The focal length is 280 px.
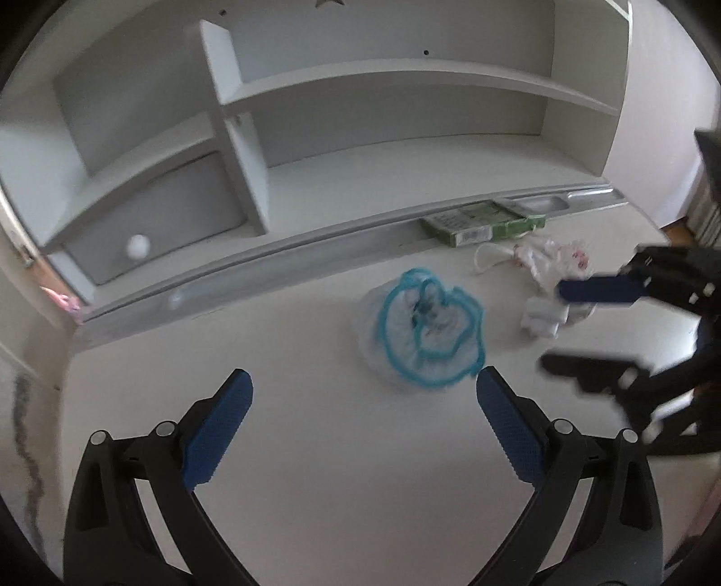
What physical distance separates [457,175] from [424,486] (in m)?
0.300

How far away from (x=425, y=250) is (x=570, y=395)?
156 mm

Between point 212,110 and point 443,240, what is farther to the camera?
point 443,240

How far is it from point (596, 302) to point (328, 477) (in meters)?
0.183

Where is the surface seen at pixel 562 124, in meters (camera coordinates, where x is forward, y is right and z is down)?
(0.317, 0.352, -0.294)

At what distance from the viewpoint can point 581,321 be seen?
16.4 centimetres

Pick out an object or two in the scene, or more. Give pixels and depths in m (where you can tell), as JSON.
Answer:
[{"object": "white desk", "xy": [343, 455], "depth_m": 0.134}, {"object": "small drawer", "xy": [153, 226], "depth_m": 0.207}, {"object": "printed white wrapper", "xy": [557, 257], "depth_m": 0.178}, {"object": "small crumpled white tissue", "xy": [543, 320], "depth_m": 0.153}, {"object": "round white knob", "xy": [138, 247], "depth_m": 0.200}, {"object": "clear plastic bag", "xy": [419, 331]}]

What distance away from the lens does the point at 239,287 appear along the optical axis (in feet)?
0.699

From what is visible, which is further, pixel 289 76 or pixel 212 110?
pixel 289 76

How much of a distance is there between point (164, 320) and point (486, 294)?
0.264 metres

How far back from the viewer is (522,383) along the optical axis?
146 mm

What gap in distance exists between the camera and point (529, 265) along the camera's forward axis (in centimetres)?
17.9

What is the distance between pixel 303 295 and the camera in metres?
0.201

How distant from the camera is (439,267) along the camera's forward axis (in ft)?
0.677

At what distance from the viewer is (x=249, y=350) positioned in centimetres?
17.7

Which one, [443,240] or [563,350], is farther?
[443,240]

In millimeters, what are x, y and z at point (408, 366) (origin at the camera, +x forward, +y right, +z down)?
(136, 25, 37)

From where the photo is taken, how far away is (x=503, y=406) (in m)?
0.087
